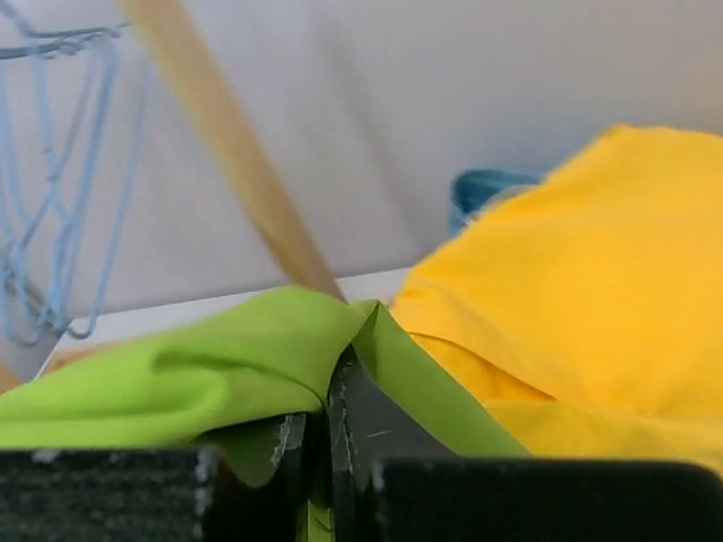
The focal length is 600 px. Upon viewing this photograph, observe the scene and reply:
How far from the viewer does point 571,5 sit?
22.24 inches

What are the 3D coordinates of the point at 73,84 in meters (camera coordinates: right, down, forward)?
(-0.339, -0.220, 0.688)

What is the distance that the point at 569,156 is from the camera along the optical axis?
67.9cm

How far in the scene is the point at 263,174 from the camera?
0.459 m

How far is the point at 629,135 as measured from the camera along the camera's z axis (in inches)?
19.39

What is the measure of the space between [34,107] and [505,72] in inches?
21.99

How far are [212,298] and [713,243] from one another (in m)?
0.675

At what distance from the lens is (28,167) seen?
790 millimetres

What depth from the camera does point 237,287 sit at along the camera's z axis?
2.997 ft

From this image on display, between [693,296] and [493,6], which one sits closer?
[693,296]

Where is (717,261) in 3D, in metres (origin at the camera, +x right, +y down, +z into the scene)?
(0.246, -0.006, 0.426)

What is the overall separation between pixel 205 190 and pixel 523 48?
42.2cm

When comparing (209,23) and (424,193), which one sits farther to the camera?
(424,193)

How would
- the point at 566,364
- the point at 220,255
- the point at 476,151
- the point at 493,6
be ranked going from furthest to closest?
the point at 220,255 > the point at 476,151 > the point at 493,6 > the point at 566,364

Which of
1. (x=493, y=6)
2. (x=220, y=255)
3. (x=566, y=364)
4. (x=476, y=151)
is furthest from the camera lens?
(x=220, y=255)

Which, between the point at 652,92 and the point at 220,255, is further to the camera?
the point at 220,255

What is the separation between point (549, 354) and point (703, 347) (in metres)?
0.102

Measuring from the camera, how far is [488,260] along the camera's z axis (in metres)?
0.452

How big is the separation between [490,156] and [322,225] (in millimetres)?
236

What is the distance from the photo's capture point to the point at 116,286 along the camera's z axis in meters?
0.947

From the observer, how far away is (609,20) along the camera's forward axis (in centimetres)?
57.1

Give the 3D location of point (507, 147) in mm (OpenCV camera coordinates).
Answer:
(161, -137, 681)

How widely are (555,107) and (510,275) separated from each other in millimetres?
277
